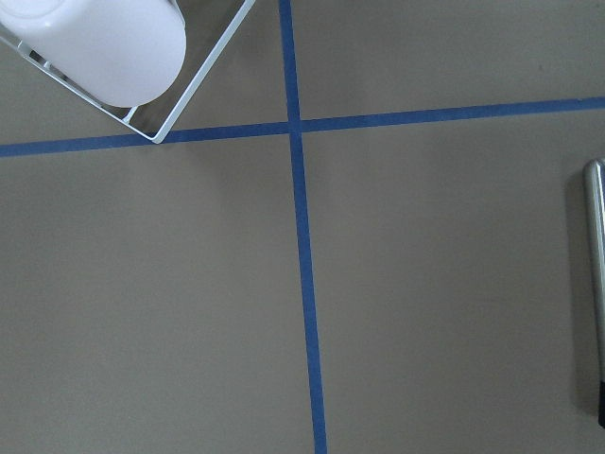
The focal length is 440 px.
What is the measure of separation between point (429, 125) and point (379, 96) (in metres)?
0.047

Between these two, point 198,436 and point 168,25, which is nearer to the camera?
point 168,25

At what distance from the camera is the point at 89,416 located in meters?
0.350

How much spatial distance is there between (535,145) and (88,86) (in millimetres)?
328

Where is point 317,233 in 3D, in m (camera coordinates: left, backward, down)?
(-0.011, -0.354, 0.003)

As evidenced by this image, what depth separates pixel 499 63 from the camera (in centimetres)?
35.7

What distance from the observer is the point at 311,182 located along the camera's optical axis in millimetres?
355

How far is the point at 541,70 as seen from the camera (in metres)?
0.357

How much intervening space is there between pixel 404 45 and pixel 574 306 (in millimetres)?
251

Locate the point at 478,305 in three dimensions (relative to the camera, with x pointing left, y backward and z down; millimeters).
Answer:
(-141, -352, 60)

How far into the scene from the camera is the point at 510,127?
356mm

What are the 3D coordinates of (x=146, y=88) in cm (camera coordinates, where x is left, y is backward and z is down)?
(9.2, -25.9, -8.3)

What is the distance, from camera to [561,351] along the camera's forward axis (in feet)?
1.153

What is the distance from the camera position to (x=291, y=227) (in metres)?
0.354

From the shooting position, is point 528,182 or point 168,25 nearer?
point 168,25

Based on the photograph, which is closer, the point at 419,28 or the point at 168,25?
the point at 168,25

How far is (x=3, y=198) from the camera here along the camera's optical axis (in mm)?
354

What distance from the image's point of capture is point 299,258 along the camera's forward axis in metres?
0.353

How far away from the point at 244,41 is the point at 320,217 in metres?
0.156

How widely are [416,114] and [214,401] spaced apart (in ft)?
0.923

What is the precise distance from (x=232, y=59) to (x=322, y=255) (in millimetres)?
176
